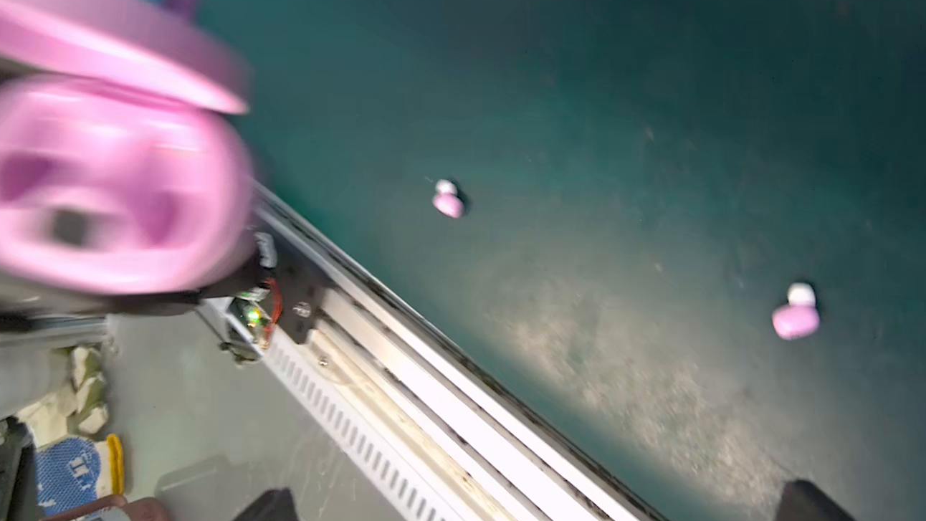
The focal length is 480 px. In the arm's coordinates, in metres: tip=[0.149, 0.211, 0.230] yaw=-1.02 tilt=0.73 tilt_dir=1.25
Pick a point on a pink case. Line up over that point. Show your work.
Pink case: at (90, 183)
Where the gripper would land: (707, 360)
Offset right in the picture ~ -0.069 m
Offset up in the picture ~ 0.060 m
Picture right, in the arm's axes = (cos(yaw), sin(yaw)) = (cos(-1.02), sin(-1.02)) = (0.523, -0.852)
Picture up, in the arm's axes = (-sin(yaw), cos(yaw)) = (0.852, 0.523)
Move = offset right * picture right + offset up * picture up = -0.069 * (0.523, -0.852) + 0.060 * (0.852, 0.523) = (0.015, 0.090) m
Goal = tip + move = (0.149, 0.211) + (0.015, 0.090) = (0.164, 0.301) m
Length of the move = sqrt(0.015**2 + 0.090**2) = 0.091 m
Lined up before the move (within 0.02 m)? 0.091 >= 0.02, so no
